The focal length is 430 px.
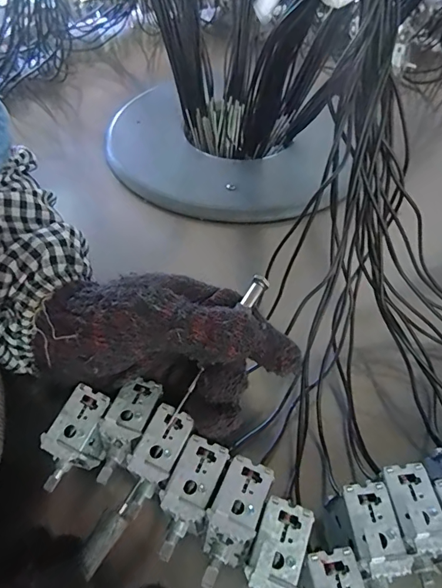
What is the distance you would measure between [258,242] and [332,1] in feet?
0.907

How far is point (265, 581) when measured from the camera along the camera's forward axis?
183 mm

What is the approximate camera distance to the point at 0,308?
0.257 m

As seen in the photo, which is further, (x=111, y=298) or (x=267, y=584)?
(x=111, y=298)

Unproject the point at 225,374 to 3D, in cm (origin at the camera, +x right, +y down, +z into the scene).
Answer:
(0.2, 4.1, 21.7)

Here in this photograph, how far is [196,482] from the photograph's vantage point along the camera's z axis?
20.8 centimetres

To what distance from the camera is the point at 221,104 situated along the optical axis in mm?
548

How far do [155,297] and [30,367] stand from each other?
4.37 inches

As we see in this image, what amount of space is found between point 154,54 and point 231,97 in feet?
0.927

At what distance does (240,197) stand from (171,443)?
0.276 metres

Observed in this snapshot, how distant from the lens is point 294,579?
7.32 inches

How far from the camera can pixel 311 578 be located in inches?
7.28

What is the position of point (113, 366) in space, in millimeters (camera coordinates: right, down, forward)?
(-58, 39, 231)

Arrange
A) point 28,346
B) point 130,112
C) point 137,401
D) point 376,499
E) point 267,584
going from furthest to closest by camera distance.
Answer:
point 130,112 > point 28,346 > point 137,401 > point 376,499 > point 267,584

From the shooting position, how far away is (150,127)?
51.5 centimetres

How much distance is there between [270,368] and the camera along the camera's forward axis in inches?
9.37

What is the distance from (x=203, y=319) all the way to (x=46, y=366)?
0.098 m

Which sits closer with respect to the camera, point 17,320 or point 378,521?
point 378,521

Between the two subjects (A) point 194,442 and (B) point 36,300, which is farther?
(B) point 36,300

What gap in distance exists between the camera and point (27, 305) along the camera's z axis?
0.251m

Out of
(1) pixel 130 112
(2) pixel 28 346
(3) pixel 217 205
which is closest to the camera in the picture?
(2) pixel 28 346

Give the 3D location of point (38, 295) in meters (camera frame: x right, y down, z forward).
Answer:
(-0.108, 0.001, 0.251)

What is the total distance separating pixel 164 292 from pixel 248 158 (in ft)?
0.938
